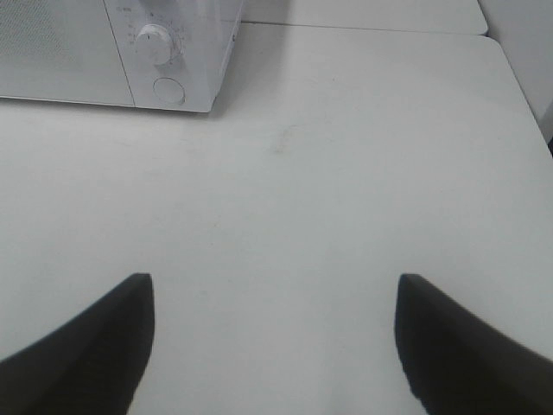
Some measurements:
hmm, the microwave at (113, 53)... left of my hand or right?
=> My answer: left.
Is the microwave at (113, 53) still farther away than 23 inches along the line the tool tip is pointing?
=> No.
